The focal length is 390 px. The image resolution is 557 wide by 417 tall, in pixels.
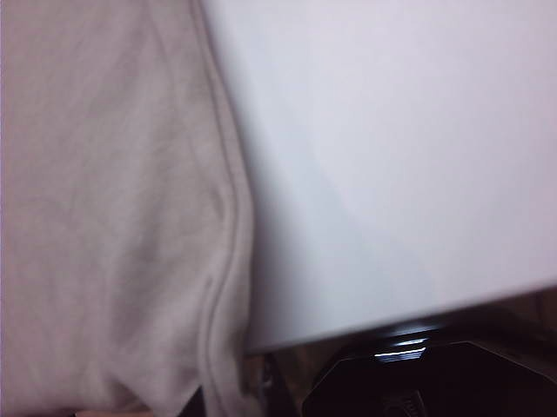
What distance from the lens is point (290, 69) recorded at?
0.291 feet

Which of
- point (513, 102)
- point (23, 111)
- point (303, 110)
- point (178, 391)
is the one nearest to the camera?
point (513, 102)

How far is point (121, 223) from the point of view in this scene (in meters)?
0.111

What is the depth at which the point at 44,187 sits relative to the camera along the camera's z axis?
0.131 metres

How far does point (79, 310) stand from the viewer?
5.08 inches

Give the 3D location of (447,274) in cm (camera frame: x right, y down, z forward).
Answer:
(3.1, 1.3, 7.5)

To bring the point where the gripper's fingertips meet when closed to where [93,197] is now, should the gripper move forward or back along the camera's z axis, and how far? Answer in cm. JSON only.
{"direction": "forward", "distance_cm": 2.3}

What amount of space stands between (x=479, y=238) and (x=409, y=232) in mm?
12

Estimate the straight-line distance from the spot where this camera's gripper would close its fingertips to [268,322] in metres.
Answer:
0.010

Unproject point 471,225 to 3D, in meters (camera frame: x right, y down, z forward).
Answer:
(0.034, 0.003, 0.072)

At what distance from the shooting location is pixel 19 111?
0.445 ft

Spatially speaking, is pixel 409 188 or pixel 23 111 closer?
pixel 409 188

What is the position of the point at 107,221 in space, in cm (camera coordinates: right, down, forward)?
(-5.1, 0.4, 11.5)

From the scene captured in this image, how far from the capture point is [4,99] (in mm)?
140

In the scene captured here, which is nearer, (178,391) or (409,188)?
(409,188)

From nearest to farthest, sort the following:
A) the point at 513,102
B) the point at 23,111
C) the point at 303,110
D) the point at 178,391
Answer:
the point at 513,102 → the point at 303,110 → the point at 178,391 → the point at 23,111

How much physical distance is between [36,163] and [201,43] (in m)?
0.077

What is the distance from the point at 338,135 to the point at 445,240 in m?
0.030

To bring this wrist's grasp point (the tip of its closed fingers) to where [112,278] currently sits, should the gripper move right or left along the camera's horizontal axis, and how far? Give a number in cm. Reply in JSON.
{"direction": "left", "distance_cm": 4.1}

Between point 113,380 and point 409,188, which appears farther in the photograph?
point 113,380

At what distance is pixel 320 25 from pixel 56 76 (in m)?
0.088

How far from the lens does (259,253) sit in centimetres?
9.6

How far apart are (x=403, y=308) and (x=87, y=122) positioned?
0.101 m

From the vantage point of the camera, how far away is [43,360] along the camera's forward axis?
0.467 ft

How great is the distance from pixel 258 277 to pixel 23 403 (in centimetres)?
12.3

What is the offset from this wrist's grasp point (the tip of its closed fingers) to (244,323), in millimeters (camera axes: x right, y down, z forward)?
(-1, -8, 3)

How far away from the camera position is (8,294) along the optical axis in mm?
152
